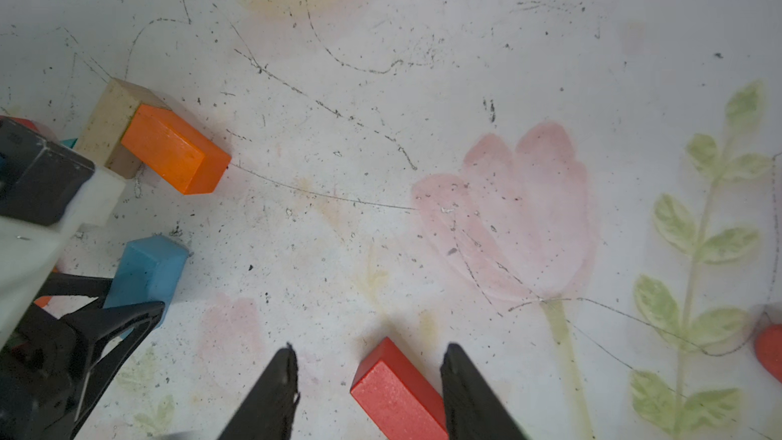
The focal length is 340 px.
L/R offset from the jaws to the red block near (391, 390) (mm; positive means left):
-14
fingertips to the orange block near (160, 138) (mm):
199
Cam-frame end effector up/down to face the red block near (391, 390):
down
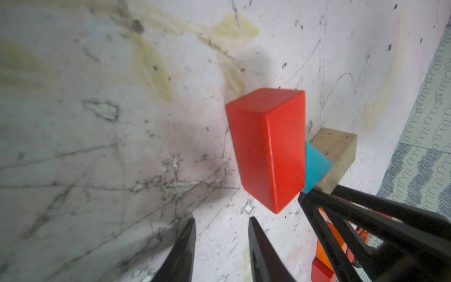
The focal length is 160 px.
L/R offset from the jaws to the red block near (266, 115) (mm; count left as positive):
-18
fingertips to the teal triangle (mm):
76
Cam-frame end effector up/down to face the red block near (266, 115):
up
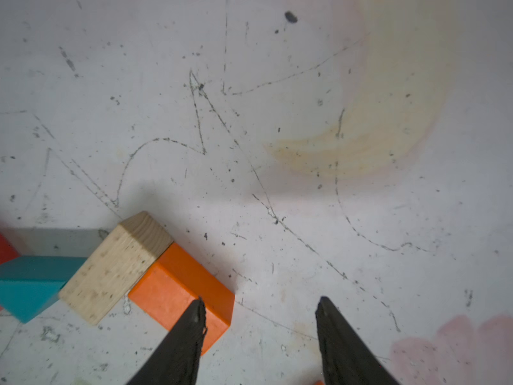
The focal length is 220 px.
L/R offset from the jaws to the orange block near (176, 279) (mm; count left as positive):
50
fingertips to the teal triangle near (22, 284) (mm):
144
